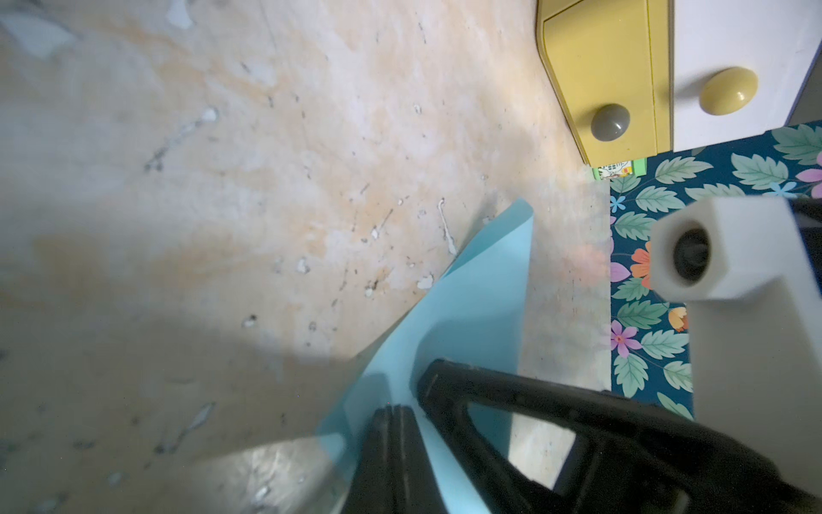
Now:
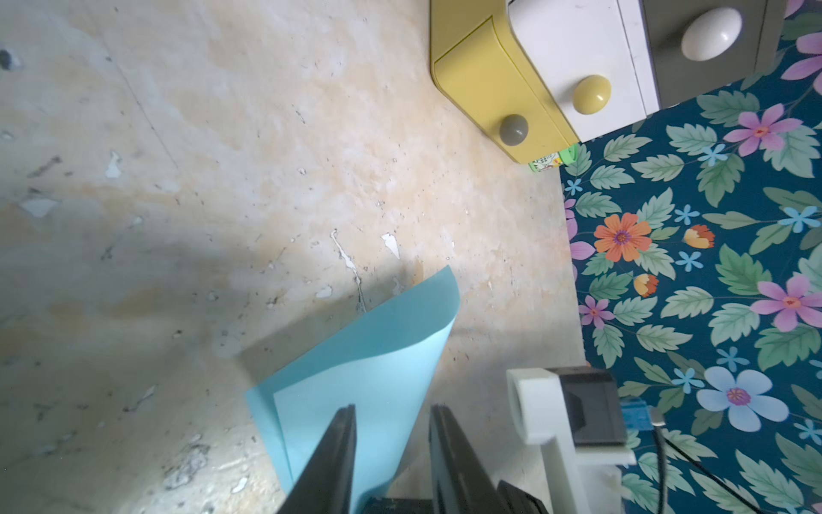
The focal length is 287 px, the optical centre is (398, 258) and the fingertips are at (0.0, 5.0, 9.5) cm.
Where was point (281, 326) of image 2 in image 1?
[377, 323]
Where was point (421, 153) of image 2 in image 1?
[521, 127]
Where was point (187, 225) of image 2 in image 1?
[279, 144]
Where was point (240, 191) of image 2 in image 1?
[350, 112]
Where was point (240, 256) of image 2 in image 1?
[341, 210]
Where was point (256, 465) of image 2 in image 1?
out of view
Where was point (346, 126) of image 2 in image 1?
[463, 65]
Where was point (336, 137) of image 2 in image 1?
[453, 75]
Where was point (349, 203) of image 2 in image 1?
[458, 168]
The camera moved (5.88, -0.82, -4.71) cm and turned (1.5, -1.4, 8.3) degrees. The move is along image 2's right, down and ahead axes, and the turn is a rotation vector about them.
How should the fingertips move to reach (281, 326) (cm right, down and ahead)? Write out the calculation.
Same point in image 1: (377, 323)
Lens distortion: small
Corrected for the turn = (377, 323) rotated by (-1.5, 1.4, -8.3) degrees = (394, 333)
Parallax in x = 394 - 281 = 113 px
Pixels from centre = 394 - 398 = -4 px
Depth = (focal length · move right - pixels from centre · move ahead) / parallax = (287 · 5.88 - (-4) · (-4.71)) / 113 = (1687.56 - 18.84) / 113 = 1668.72 / 113 = 14.8 cm
Right of the camera ≈ -6.0 cm
Down from the camera ≈ 3.3 cm
Offset = (right, down, depth) - fingertips = (-6.0, 3.3, 14.8) - (0.0, 5.0, 9.5) = (-6.0, -1.7, 5.3) cm
Between the fingers? no
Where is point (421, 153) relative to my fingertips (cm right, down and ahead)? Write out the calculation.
Same point in image 1: (521, 127)
Lens distortion: small
Corrected for the turn = (521, 127) rotated by (-1.5, 1.4, -8.3) degrees = (508, 118)
Parallax in x = 508 - 421 = 87 px
Pixels from centre = 508 - 398 = 110 px
Depth = (focal length · move right - pixels from centre · move ahead) / parallax = (287 · 5.88 - 110 · (-4.71)) / 87 = (1687.56 - (-518.1)) / 87 = 2205.66 / 87 = 25.4 cm
Right of the camera ≈ 2.0 cm
Down from the camera ≈ -8.7 cm
Offset = (right, down, depth) - fingertips = (2.0, -8.7, 25.4) - (0.0, 5.0, 9.5) = (2.0, -13.7, 15.9) cm
Between the fingers? no
